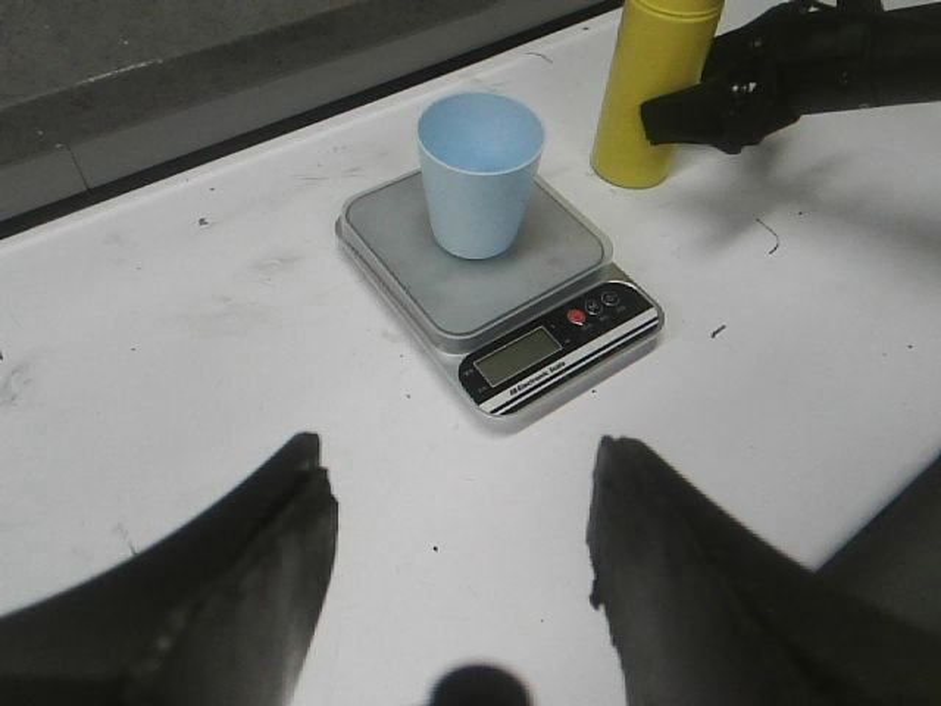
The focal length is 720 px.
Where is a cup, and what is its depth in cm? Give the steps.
Pixel: (481, 140)
Opposite edges: (480, 93), (480, 258)
Size in pixels = 258 − 93 = 165 px
Actual size ≈ 10.0 cm
Distance from the camera = focal length × actual size / size in pixels = 720 × 10.0 / 165 = 43.6 cm
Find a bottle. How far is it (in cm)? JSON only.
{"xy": [665, 36], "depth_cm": 47.0}
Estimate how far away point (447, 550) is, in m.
0.385
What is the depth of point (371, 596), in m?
0.369
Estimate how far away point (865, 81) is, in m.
0.425
